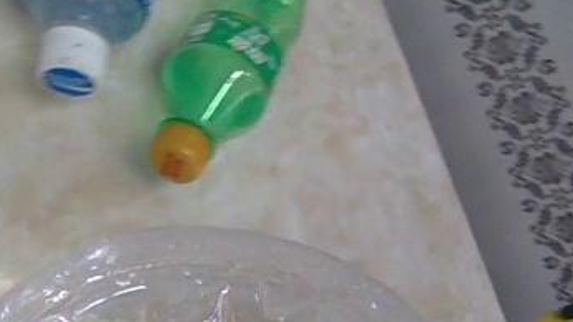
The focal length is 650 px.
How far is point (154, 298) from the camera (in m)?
0.083
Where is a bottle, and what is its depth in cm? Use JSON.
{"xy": [218, 80], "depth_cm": 34.4}
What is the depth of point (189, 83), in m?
0.350
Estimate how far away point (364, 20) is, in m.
0.574
